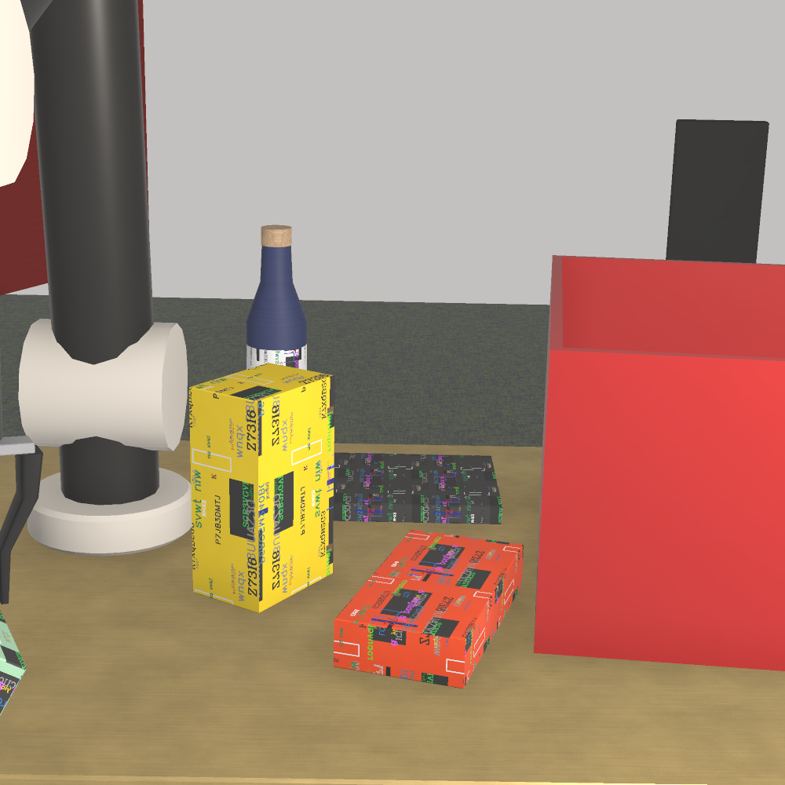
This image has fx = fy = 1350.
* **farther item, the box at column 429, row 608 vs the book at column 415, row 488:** The book
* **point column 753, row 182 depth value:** 143 inches
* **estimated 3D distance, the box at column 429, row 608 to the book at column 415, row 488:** 12 inches
